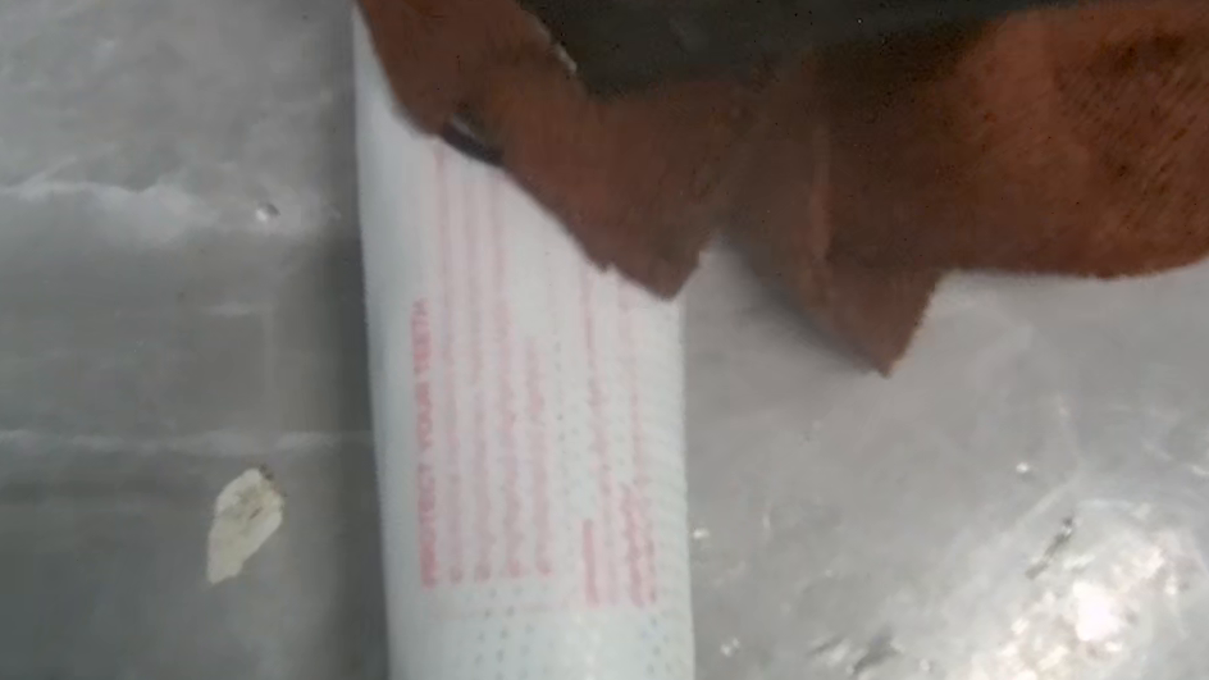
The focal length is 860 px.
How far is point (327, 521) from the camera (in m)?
0.109
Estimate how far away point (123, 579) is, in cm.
10.8
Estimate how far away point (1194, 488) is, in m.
0.109
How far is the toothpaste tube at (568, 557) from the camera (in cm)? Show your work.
Physical size ~ 3.1 cm
Endpoints: (384, 569), (687, 550)
Size in the image = sqrt((687 - 384)**2 + (569 - 550)**2) = 304 px
Depth = focal length * physical size / size in the image = 860 * 3.1 / 304 = 8.8 cm
